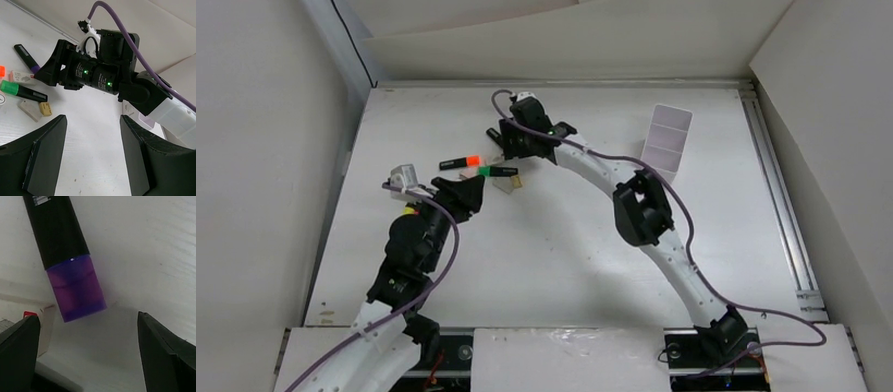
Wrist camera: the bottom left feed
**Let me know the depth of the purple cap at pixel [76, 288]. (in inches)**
5.7 in.

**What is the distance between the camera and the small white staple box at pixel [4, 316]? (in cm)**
15.7 cm.

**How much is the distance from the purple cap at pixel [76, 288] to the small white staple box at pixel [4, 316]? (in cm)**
4.7 cm.

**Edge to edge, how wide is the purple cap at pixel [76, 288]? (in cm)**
2.5 cm.

